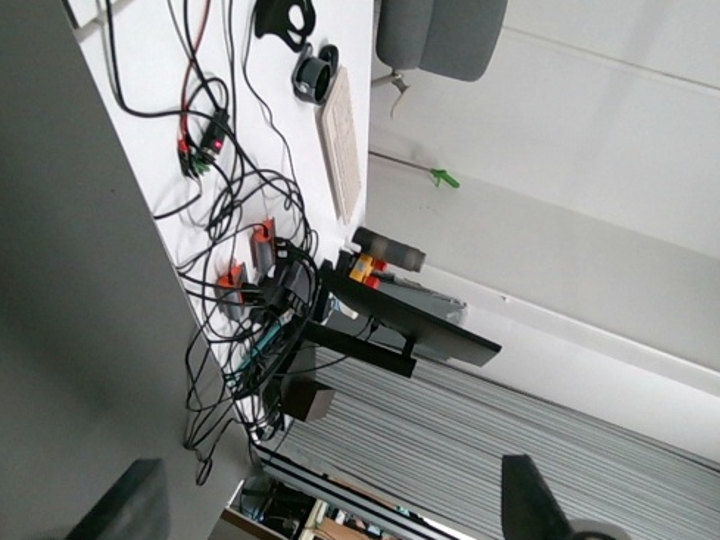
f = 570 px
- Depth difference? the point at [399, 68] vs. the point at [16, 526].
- Roughly 1.40 m.
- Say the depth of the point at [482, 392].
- Estimated at 2.69 m.
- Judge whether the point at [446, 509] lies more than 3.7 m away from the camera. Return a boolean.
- False
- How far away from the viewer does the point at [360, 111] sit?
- That's 1.30 m.
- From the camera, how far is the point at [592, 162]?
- About 2.41 m from the camera.
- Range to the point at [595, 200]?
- 2.55 m.
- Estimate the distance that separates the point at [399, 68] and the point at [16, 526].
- Close to 1.82 m.
